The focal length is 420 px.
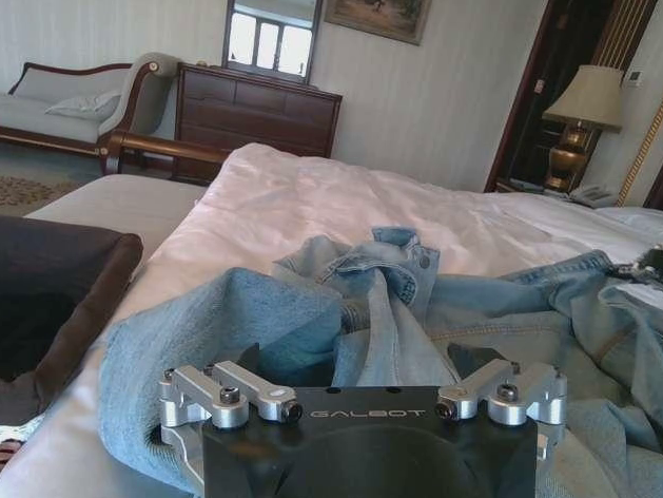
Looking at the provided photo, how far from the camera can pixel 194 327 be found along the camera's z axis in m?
0.263

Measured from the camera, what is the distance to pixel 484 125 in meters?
3.704

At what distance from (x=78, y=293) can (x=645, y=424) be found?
2.192 ft

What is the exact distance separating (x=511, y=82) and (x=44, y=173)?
368.4cm

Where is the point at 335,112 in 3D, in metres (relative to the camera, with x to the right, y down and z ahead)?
(0.031, -1.004, 3.073)

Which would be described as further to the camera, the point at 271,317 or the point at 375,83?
the point at 375,83

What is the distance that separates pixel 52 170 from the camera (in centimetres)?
280.9

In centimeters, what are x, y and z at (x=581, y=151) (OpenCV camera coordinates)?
(150.9, -58.9, 249.9)

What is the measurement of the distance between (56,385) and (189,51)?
3.474 m

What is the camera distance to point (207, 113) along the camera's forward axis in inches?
116.98

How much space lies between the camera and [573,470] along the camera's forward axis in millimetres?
290

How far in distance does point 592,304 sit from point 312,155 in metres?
2.737

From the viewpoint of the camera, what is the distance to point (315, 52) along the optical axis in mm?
3345

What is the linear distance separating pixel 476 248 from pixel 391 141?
9.578 feet

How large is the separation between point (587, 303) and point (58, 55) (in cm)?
384.2

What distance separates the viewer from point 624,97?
2472mm

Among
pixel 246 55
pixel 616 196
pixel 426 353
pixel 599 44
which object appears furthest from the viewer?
pixel 246 55

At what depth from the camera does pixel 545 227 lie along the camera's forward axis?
4.461ft

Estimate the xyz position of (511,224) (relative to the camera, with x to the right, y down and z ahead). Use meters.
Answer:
(0.594, -0.081, 1.365)

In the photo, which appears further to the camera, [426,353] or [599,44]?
[599,44]

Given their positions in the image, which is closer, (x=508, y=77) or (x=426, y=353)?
(x=426, y=353)

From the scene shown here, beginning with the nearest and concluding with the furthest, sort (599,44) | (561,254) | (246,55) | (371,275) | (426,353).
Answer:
(426,353) → (371,275) → (561,254) → (599,44) → (246,55)

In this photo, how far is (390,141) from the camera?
367.5 centimetres
